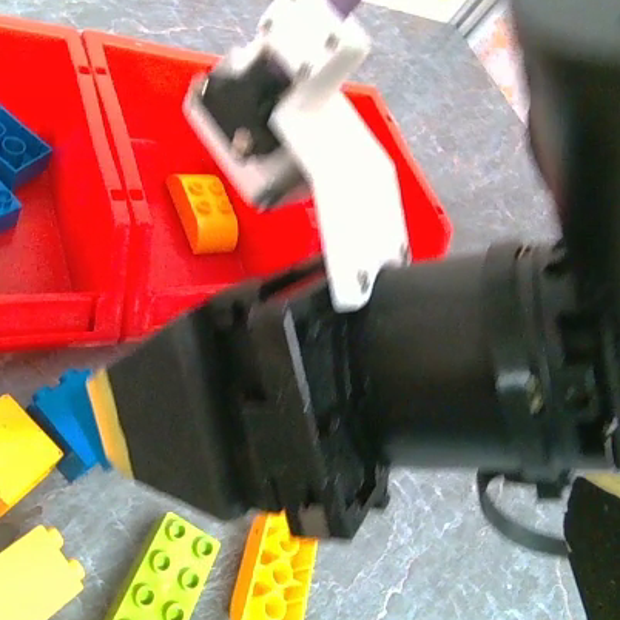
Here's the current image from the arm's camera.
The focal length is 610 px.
**Question:** To guard the lime green brick at pixel (150, 614) against a sideways collision with the orange-yellow brick at pixel (270, 594), on which side of the lime green brick at pixel (150, 614) should a bumper go, left or right?
**Answer:** right

**Question:** If this camera image were flipped horizontally twice, which side of the lime green brick at pixel (150, 614) would the orange-yellow brick at pixel (270, 594) be on: left or right?
**Answer:** right

